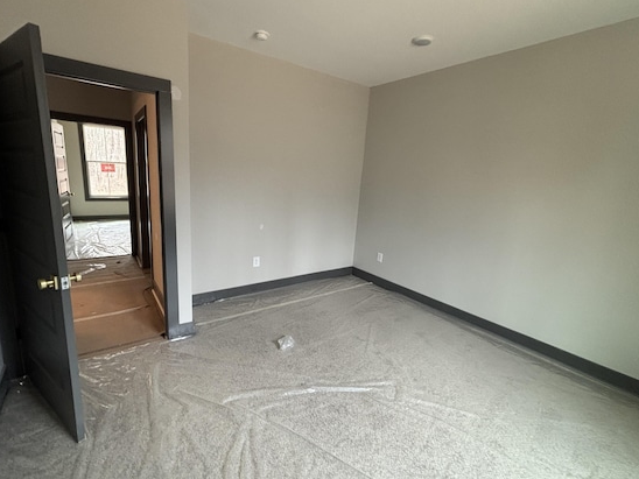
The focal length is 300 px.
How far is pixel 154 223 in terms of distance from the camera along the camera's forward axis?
3157mm

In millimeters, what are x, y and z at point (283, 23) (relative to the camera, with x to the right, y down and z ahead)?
(-290, -1759, 2446)

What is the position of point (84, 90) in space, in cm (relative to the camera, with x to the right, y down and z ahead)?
(-298, -190, 383)

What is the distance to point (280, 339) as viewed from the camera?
8.75 feet

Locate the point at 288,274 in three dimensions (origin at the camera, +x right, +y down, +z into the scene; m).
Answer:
(-0.41, 0.46, 3.96)

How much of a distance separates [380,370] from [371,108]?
3268 millimetres

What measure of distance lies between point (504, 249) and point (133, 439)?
3203 mm

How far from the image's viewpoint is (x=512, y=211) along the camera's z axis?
2825 mm

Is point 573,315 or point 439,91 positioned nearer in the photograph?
point 573,315

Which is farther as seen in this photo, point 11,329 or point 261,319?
point 261,319

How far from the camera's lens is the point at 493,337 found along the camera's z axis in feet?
9.77

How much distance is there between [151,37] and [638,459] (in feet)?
13.1

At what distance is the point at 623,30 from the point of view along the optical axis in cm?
214

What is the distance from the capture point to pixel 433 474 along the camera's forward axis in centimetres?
155

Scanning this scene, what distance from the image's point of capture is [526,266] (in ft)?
9.07

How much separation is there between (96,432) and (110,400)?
0.26 meters

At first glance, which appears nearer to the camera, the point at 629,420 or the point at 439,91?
the point at 629,420

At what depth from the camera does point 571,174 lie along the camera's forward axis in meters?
2.45

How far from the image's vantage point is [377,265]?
4192mm

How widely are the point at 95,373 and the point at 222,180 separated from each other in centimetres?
195

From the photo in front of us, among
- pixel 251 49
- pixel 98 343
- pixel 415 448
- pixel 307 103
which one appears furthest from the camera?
pixel 307 103

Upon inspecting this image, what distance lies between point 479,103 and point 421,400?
9.00 ft

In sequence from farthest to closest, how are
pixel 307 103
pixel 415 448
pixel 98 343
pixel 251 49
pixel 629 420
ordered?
pixel 307 103 > pixel 251 49 > pixel 98 343 > pixel 629 420 > pixel 415 448
